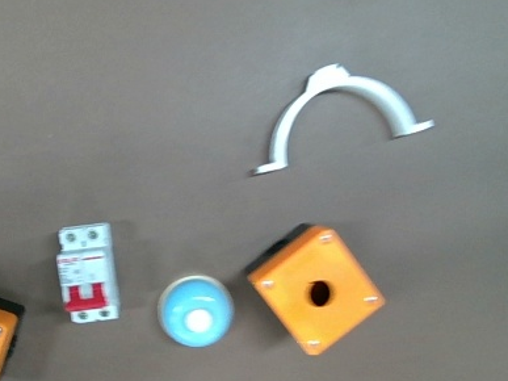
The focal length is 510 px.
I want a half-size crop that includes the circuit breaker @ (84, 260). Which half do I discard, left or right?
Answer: Right
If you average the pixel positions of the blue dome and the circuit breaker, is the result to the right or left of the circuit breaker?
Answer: Right
